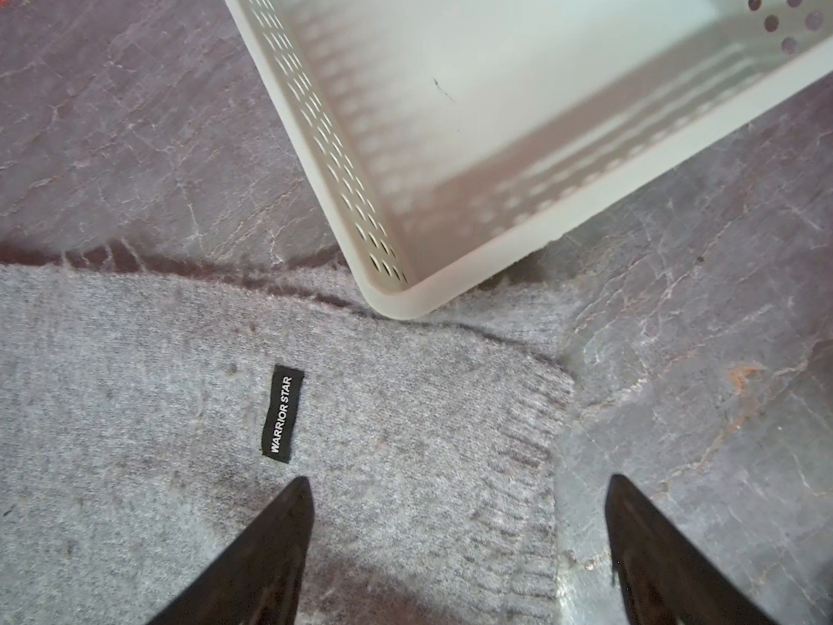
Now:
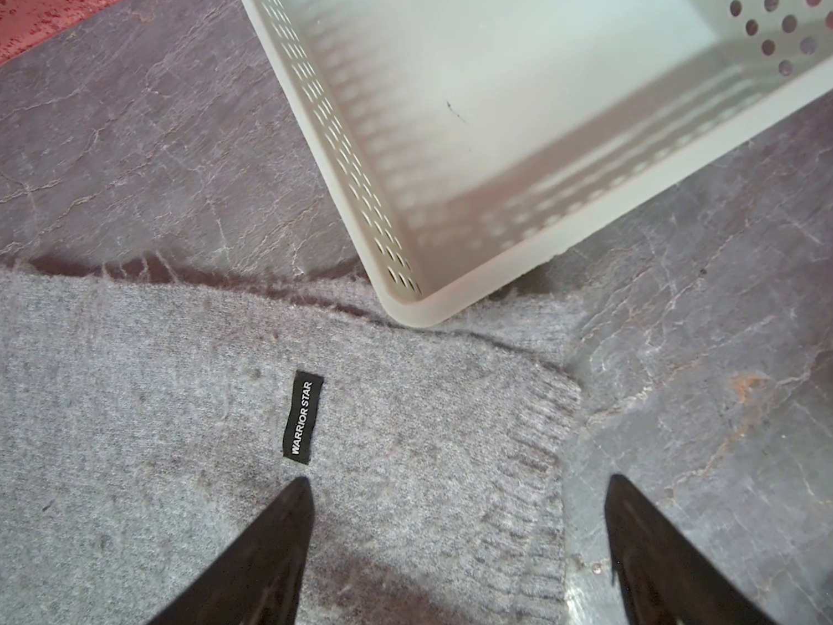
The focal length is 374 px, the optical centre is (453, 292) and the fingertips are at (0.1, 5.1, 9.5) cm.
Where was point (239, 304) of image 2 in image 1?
[213, 295]
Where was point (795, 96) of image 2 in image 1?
[797, 76]
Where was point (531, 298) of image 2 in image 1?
[524, 287]
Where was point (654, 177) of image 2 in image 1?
[650, 160]
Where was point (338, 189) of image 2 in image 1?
[316, 171]
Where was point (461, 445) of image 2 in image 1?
[450, 440]
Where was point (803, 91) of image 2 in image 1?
[806, 70]
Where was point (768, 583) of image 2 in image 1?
[762, 576]
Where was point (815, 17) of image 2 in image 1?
out of view
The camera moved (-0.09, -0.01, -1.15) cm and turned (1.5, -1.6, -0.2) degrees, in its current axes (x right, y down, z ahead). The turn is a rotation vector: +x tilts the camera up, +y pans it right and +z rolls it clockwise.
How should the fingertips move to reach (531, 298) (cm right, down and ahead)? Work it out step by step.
Same point in image 1: (524, 287)
Lens distortion: small
Without the rotation = (524, 287) rotated by (-1.5, 1.6, 0.2) degrees = (535, 297)
Shift in x = 535 - 531 = 4 px, too small to triangulate
Estimated depth ~ 23.2 cm
Right of the camera = (x - centre x) * depth / focal length = (531 - 453) * 23.2 / 374 = 4.8 cm
Down from the camera = (y - centre y) * depth / focal length = (298 - 292) * 23.2 / 374 = 0.4 cm
From the fingertips = (right, down, depth) - fingertips = (4.8, 0.4, 23.2) - (0.1, 5.1, 9.5) = (4.7, -4.7, 13.7) cm
Would the fingertips close on that exact spot? no
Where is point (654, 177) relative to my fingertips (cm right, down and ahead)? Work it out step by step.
Same point in image 1: (650, 160)
Lens distortion: small
Without the rotation = (650, 160) rotated by (-1.5, 1.6, 0.2) degrees = (662, 170)
Shift in x = 662 - 654 = 8 px, too small to triangulate
Estimated depth ~ 14.9 cm
Right of the camera ~ 8.0 cm
Down from the camera ~ -4.3 cm
From the fingertips = (right, down, depth) - fingertips = (8.0, -4.3, 14.9) - (0.1, 5.1, 9.5) = (7.9, -9.4, 5.4) cm
Would the fingertips close on that exact spot? no
